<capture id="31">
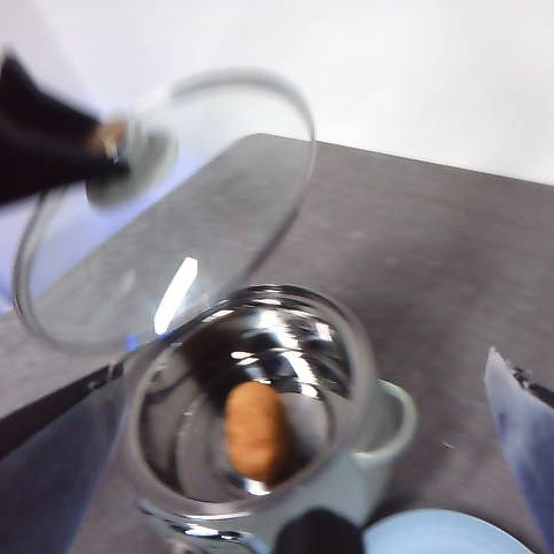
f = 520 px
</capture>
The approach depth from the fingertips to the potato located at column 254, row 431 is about 10.4 inches.
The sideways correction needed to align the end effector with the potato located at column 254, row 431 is 2.0 inches to the left.
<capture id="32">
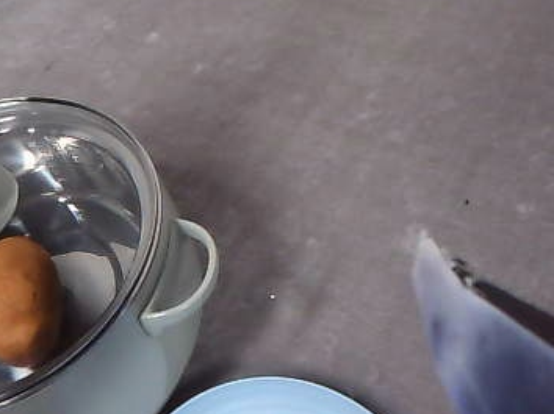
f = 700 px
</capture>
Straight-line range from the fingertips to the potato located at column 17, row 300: 14.1 inches.
